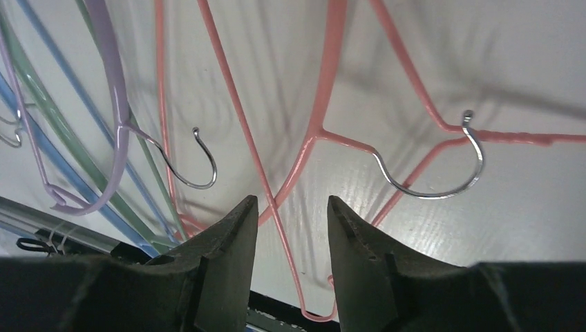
- TCP lateral offset to the curved metal hook at (466, 117): Right by 89mm.
- fingers to the curved metal hook at (466, 117) forward along the approach axis: 33mm.
